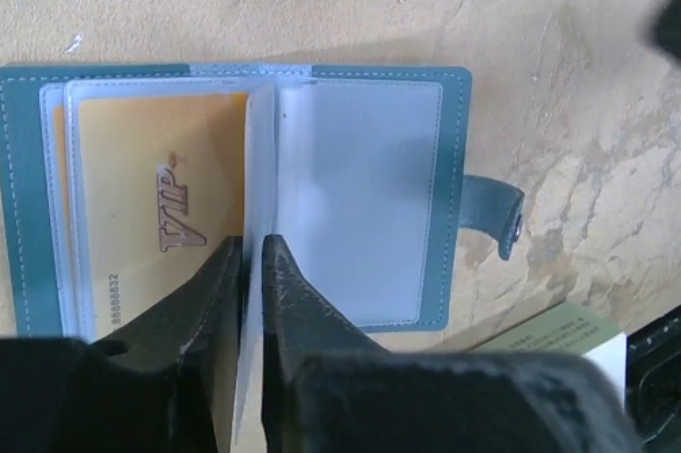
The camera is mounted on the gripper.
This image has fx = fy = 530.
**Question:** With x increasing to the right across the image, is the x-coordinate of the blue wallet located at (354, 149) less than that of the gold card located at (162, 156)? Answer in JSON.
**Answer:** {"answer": "no"}

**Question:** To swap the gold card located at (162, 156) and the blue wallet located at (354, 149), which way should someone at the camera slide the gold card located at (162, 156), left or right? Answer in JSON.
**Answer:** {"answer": "right"}

